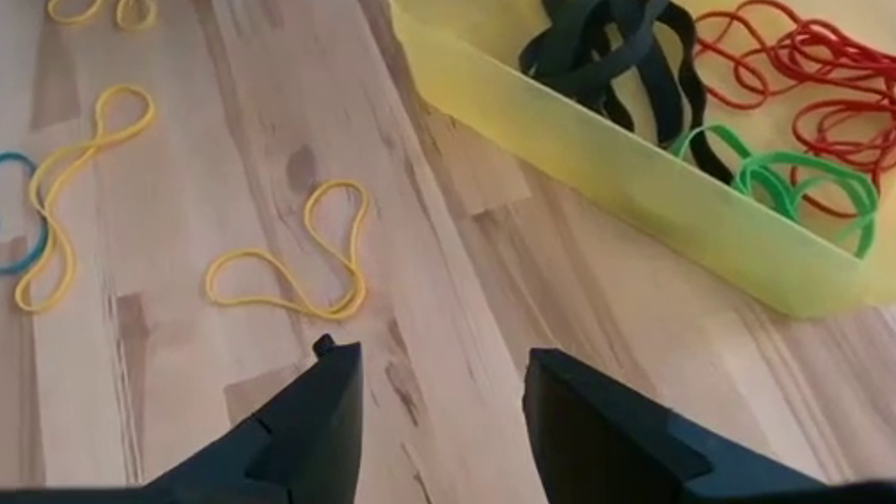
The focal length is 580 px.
1. Would the gripper still be short of the yellow translucent bin located at <469, 16> after advancing 20 inches in the direction it points?
No
2. Does the yellow translucent bin located at <469, 16> lie left or right of the jaws?
right
